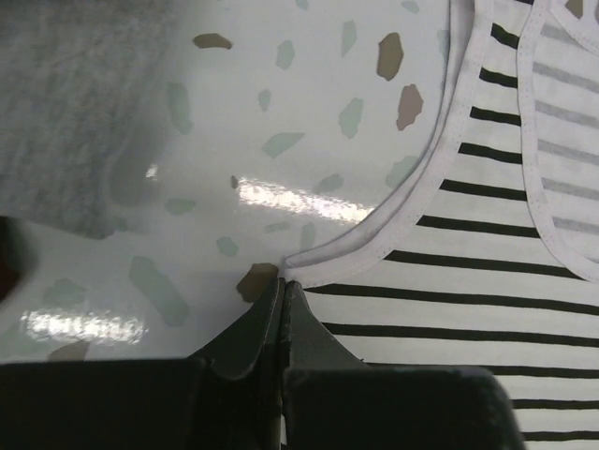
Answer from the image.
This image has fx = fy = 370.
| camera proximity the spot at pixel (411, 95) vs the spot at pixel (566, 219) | spot at pixel (411, 95) |
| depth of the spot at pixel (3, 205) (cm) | 9 |
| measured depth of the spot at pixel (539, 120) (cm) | 18 |
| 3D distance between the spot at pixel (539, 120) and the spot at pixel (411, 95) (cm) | 7 |
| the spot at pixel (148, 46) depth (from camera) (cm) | 11 |
